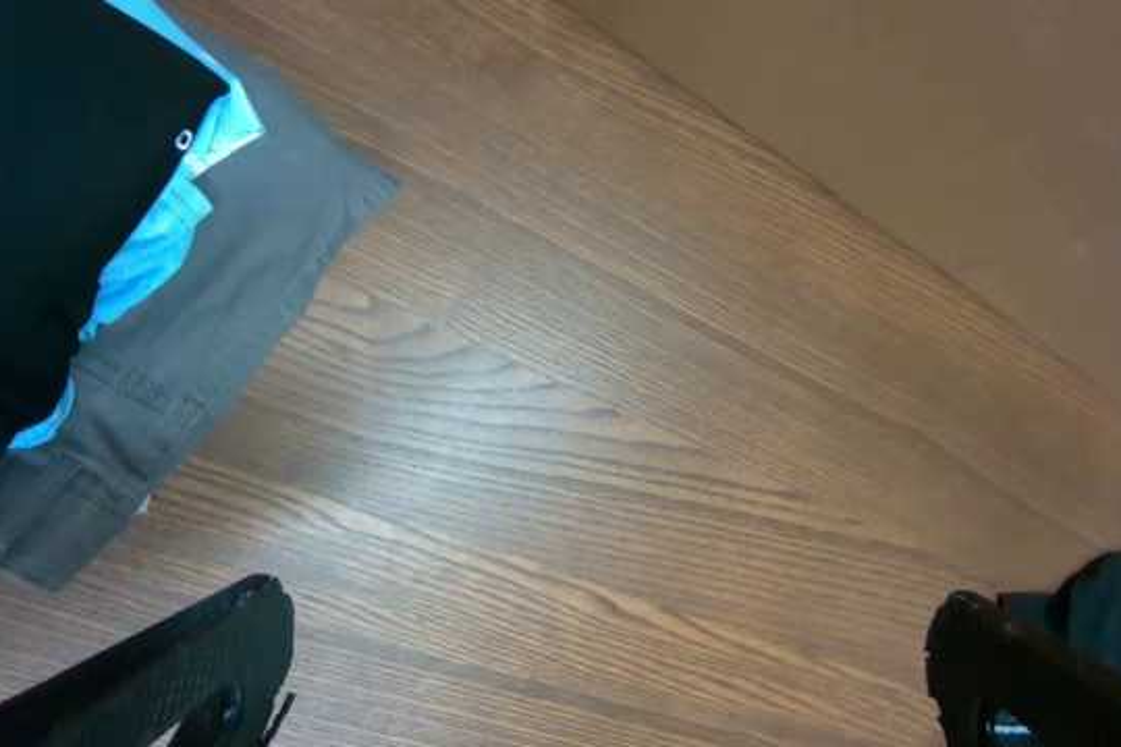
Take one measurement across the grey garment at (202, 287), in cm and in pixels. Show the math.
Real size ~ 25.2 cm
Endpoints: (70, 579), (292, 90)
Apparent size = sqrt((292 - 70)**2 + (579 - 90)**2) = 537 px
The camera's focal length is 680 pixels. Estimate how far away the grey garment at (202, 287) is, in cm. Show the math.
Distance from the camera = focal length * real size / apparent size = 680 * 25.2 / 537 = 31.9 cm
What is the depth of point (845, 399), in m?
0.587
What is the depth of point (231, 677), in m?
0.081
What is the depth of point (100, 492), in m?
0.293
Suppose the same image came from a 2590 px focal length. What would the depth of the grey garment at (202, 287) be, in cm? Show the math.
Distance from the camera = focal length * real size / apparent size = 2590 * 25.2 / 537 = 121.5 cm
